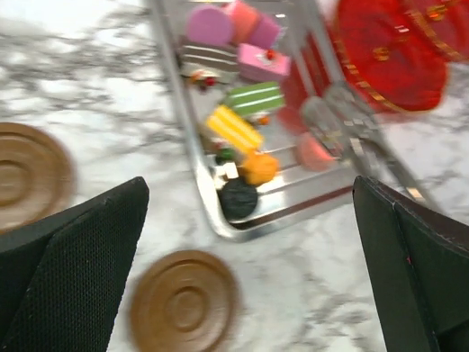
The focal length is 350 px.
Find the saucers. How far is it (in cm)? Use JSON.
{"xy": [184, 304], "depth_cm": 33.9}
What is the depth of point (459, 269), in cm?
7.0
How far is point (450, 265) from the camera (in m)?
0.073
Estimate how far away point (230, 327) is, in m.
0.346
